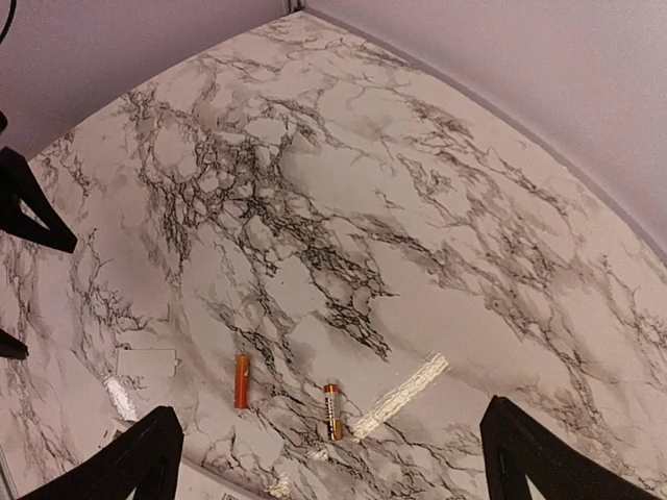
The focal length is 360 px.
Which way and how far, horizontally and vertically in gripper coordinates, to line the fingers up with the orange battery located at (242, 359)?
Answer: left by 7 centimetres, then down by 12 centimetres
